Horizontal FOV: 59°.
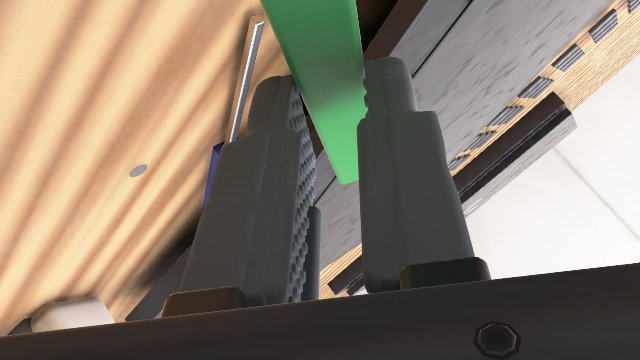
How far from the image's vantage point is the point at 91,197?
0.447m

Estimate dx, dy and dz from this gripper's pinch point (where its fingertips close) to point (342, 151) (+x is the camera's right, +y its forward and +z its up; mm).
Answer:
(3, 49, -8)

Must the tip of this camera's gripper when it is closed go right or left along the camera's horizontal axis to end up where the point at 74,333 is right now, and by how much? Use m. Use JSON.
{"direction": "left", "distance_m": 0.037}

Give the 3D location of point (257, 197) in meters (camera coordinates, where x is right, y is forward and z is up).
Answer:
(-0.012, 0.105, -0.003)

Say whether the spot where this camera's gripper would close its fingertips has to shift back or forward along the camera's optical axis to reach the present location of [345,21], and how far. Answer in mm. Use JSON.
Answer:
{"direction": "back", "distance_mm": 34}

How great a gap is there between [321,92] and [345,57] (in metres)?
0.017

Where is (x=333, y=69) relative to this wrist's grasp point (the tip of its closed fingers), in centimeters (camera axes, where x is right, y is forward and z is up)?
(-0.2, -1.4, 0.9)

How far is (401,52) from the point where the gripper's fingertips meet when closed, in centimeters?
24.4

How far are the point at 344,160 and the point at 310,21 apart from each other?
10.2cm

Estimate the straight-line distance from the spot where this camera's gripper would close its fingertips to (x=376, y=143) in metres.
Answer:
0.042

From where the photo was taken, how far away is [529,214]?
8.055 ft

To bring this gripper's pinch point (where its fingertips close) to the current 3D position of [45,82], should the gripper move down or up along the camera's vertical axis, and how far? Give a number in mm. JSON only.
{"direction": "up", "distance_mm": 36}

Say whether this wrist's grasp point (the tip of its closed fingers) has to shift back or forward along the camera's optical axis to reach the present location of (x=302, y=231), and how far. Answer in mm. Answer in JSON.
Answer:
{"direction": "back", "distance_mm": 31}

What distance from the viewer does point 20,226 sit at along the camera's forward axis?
41.7 centimetres

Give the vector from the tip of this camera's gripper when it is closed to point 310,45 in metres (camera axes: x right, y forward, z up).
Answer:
(-0.007, -0.028, 0.011)

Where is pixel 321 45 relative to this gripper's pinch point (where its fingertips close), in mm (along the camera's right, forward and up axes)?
(-5, -27, 12)

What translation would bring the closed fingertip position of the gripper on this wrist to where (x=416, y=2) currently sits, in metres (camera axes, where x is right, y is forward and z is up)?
(0.054, 0.193, 0.090)

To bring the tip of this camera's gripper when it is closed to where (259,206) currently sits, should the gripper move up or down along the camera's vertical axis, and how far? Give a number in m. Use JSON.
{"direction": "down", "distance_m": 0.023}

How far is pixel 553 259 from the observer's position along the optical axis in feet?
7.962
